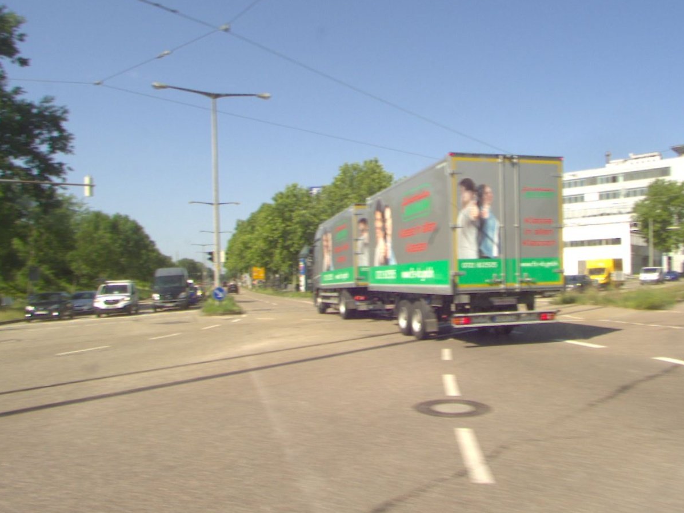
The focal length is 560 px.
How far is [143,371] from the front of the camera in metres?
9.42

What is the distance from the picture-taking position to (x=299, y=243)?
211ft

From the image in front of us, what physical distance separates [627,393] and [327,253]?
55.2 ft

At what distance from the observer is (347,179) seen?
70434mm

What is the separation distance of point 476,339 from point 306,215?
52171 mm

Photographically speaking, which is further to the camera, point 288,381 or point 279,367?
point 279,367

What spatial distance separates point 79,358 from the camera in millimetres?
11526

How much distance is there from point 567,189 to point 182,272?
93.0 feet

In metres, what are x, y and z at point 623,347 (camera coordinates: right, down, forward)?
(5.58, 1.72, 10.77)

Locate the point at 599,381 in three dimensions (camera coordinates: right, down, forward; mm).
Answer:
(3560, 1662, 7511)

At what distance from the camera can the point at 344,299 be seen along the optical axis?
20248mm

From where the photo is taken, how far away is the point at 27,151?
123 ft

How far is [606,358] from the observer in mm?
9450

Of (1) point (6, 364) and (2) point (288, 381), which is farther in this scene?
(1) point (6, 364)

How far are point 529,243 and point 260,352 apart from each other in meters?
5.77

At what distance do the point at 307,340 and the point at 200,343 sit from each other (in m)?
2.57

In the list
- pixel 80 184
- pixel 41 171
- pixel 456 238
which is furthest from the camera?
pixel 41 171

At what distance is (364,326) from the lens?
55.9 ft

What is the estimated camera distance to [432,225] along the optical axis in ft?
38.4

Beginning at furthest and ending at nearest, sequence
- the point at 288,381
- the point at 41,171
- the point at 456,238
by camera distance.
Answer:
the point at 41,171 → the point at 456,238 → the point at 288,381

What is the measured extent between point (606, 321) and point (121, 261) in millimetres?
67297

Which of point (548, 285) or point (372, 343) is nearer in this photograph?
point (548, 285)

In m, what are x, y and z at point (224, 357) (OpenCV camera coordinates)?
(-2.24, 1.87, 10.78)
